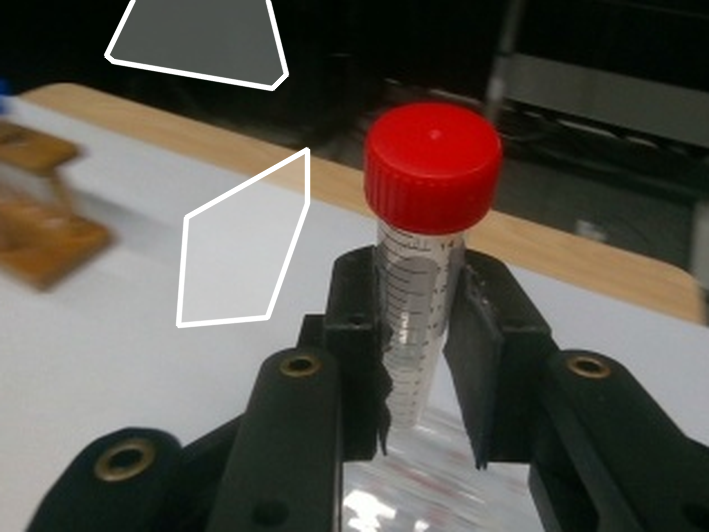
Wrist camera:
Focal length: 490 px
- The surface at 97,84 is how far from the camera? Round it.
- About 54 inches.
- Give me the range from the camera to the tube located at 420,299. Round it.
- Close to 3 inches.
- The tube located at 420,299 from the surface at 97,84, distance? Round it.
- I'd say 62 inches.
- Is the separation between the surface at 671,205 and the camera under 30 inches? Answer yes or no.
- no
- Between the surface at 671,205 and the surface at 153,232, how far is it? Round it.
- Estimated: 68 inches.
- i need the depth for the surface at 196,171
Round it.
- It's 19 inches away.
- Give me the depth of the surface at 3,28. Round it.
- Around 42 inches.
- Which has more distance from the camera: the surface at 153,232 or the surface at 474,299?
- The surface at 153,232 lies farther out.
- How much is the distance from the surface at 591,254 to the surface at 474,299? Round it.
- About 16 inches, straight-line.
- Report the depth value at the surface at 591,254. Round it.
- Roughly 17 inches from the viewpoint.
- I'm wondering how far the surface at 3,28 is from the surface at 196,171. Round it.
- Estimated: 38 inches.
